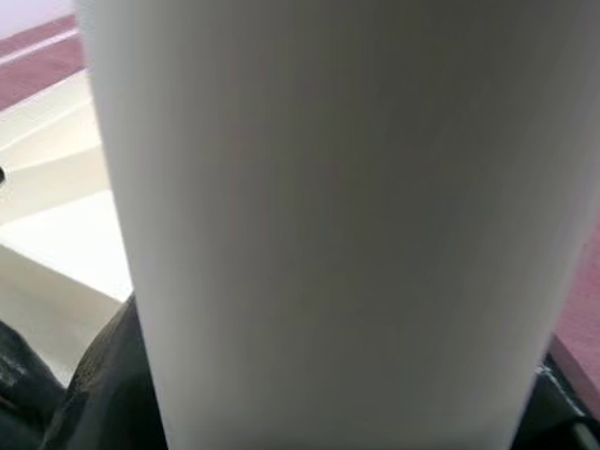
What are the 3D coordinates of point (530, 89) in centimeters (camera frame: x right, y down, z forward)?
(2.0, -1.2, 4.6)

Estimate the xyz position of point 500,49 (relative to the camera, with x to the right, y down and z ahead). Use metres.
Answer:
(0.016, -0.015, 0.044)

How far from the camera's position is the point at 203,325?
60 mm

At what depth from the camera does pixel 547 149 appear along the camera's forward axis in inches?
1.94

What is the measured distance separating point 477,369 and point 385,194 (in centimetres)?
2.7

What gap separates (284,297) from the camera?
5.5 cm

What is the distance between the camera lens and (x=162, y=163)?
0.171 ft

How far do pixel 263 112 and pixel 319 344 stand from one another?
27 millimetres

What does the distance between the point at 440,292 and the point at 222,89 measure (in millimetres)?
30

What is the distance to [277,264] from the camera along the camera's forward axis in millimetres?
53

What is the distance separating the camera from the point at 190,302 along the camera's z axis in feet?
0.194

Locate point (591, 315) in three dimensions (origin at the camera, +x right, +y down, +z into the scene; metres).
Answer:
(0.146, 0.046, 0.272)

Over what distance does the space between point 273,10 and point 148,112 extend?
0.016 metres

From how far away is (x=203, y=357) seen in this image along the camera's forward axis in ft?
0.204

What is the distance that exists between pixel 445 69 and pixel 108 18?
0.032 metres

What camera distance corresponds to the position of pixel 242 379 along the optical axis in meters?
0.062

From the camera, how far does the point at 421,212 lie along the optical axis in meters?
0.050
